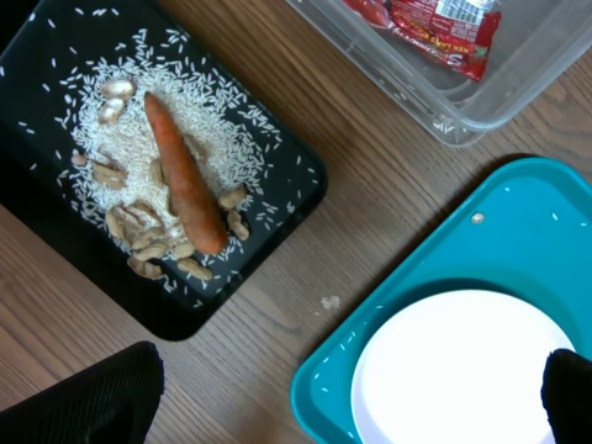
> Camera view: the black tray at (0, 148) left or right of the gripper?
left
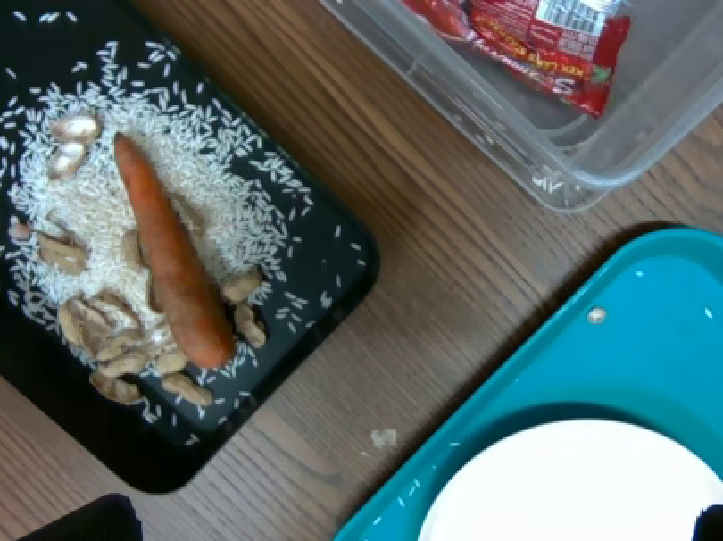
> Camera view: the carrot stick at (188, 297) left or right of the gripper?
left
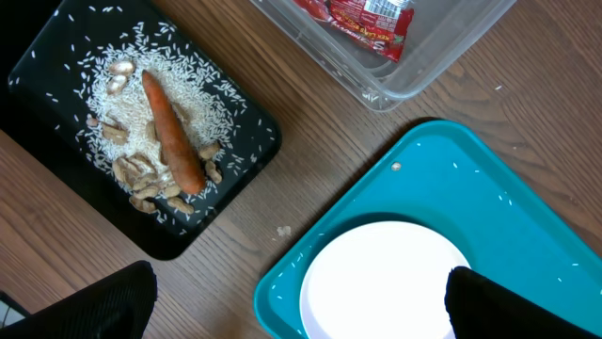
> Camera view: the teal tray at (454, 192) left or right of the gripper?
right
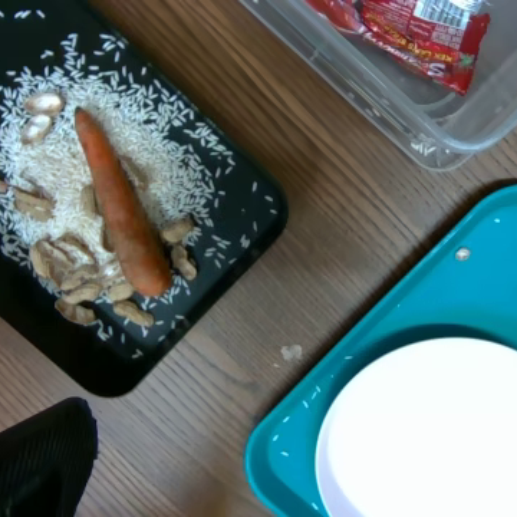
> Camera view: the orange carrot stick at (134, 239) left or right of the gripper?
left
